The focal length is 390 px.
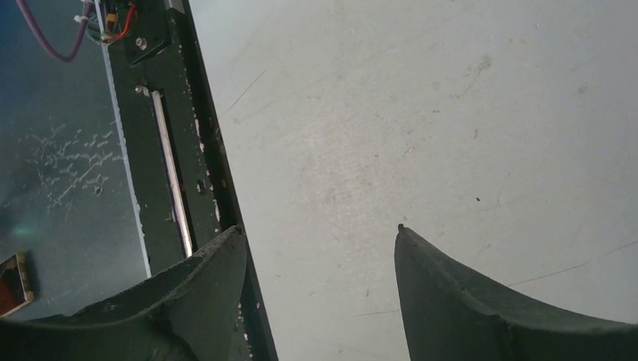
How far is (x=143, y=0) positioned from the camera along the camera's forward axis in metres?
0.473

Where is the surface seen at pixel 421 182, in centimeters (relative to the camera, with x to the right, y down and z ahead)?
(8.7, 0.2, 32.5)

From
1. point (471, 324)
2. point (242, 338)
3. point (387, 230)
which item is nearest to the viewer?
point (471, 324)

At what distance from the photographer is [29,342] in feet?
0.136

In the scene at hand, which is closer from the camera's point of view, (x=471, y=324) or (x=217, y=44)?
(x=471, y=324)

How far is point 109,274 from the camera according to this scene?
0.496m

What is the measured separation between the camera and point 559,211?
0.279 metres

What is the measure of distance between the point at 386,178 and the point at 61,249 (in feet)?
1.590

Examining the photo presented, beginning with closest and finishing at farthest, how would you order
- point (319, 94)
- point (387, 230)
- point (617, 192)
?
point (617, 192), point (387, 230), point (319, 94)

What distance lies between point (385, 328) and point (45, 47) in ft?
1.982

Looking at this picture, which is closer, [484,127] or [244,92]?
[484,127]

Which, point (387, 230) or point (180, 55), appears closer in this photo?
point (387, 230)

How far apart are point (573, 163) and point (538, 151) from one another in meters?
0.024

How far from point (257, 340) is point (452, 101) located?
30.3 cm

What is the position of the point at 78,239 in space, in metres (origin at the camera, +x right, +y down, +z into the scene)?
(-0.330, 0.081, 0.528)

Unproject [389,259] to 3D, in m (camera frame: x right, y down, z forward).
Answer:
(0.062, 0.070, 0.336)

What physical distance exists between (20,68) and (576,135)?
0.750m

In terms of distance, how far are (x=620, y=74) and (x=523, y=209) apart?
0.113 m

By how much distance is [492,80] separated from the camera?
11.92 inches

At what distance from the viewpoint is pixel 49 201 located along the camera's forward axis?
22.14 inches

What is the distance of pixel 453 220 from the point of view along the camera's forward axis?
1.026 ft

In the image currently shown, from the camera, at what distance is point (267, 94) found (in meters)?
0.399

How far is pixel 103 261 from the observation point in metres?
0.503
